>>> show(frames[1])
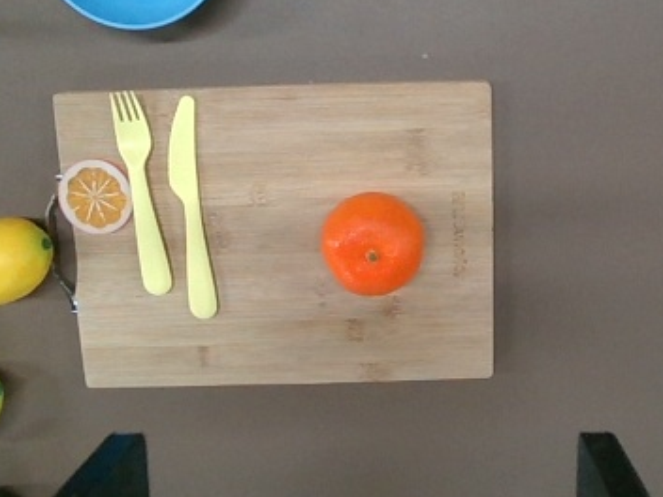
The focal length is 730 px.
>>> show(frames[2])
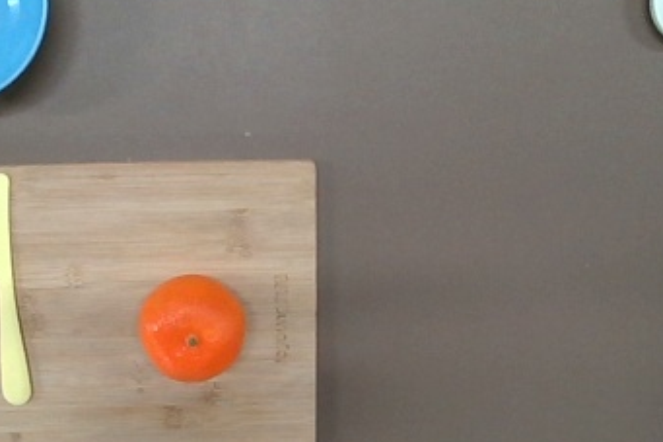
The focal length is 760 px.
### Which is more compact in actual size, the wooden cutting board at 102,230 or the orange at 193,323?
the orange

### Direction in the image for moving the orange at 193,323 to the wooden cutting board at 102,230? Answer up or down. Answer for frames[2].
up

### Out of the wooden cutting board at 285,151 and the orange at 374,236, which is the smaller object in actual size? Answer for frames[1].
the orange

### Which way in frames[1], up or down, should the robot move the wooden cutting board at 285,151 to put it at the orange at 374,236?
down

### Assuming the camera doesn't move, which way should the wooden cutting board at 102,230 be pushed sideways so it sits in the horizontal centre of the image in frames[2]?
right

